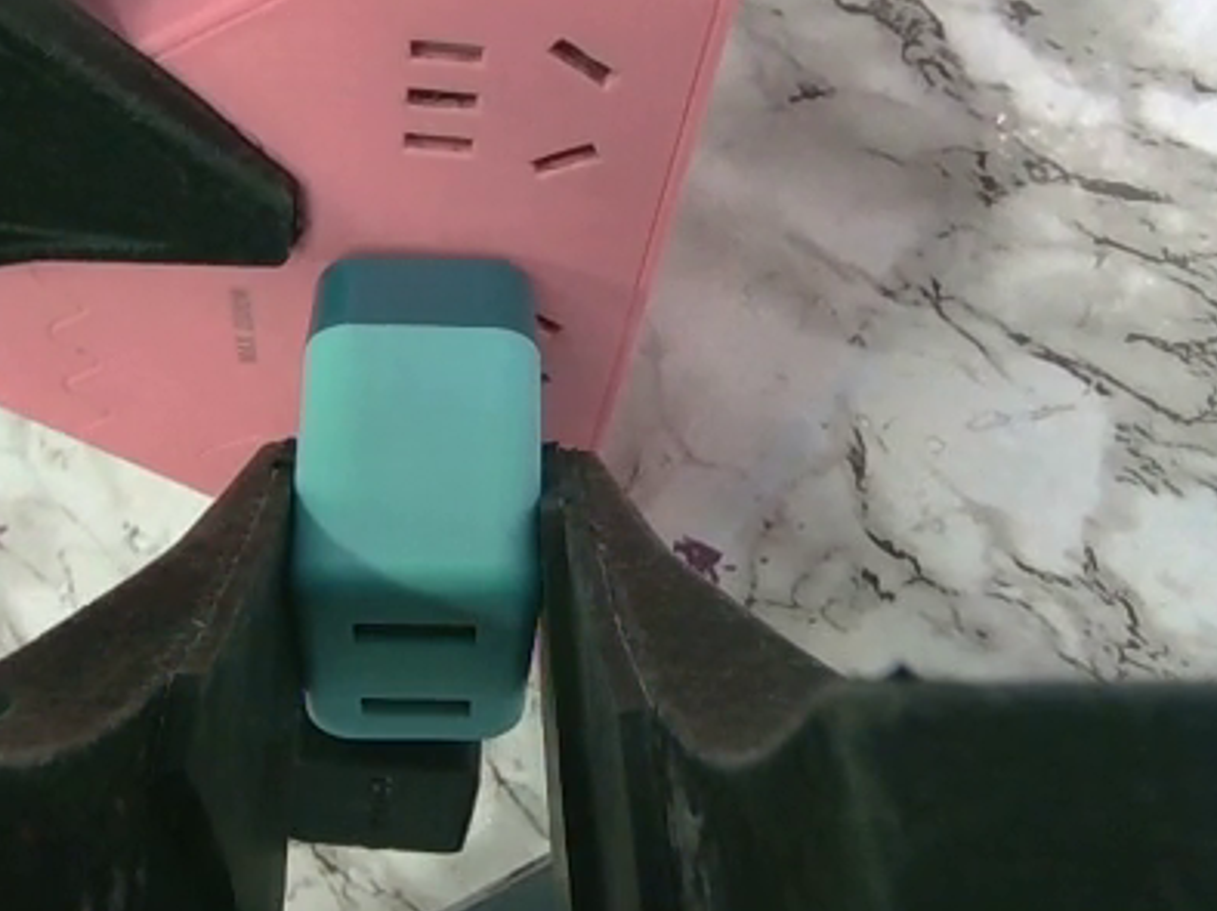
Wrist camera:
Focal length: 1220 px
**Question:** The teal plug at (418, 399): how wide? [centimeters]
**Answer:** 2.4 cm

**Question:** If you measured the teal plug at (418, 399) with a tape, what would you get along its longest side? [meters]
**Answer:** 0.054 m

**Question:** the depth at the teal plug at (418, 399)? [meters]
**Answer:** 0.130 m

